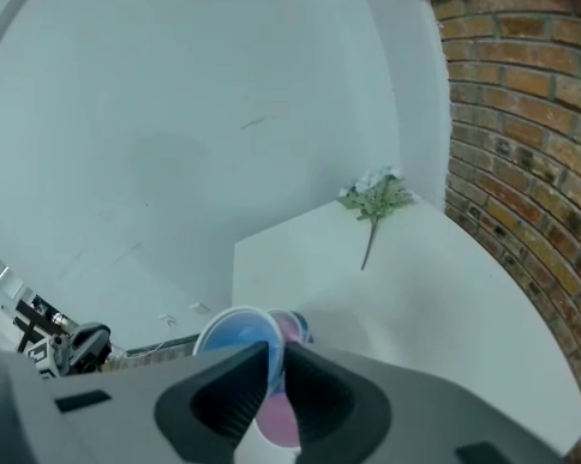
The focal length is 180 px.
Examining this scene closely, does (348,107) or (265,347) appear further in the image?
(348,107)

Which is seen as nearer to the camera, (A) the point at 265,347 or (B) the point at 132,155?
(A) the point at 265,347

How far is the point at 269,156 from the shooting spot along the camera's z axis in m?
0.580

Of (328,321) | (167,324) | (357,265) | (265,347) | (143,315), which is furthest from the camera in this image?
(167,324)

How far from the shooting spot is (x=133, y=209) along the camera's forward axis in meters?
0.569

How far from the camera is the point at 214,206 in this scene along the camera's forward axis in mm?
639

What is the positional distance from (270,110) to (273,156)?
143 mm

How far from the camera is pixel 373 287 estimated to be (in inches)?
13.36

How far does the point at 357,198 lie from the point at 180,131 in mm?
570

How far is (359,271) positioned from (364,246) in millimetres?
74

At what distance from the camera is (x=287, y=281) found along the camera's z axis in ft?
1.403

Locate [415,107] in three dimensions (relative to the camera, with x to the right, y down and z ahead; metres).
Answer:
(0.355, -0.359, 0.413)

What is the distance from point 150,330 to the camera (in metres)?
1.044

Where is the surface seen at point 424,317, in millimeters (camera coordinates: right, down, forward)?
(238, 142, 259)

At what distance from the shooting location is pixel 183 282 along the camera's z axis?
2.690ft

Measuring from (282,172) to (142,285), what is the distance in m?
0.948

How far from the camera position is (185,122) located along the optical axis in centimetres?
46.8

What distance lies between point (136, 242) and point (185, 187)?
0.377 metres

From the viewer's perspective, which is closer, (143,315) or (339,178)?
(339,178)

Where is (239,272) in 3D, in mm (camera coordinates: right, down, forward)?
(-151, 120, 511)

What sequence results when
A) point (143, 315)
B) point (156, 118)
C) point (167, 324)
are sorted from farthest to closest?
point (167, 324) > point (143, 315) > point (156, 118)

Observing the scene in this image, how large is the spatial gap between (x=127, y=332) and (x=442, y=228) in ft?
6.672

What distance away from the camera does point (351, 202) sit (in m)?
0.517
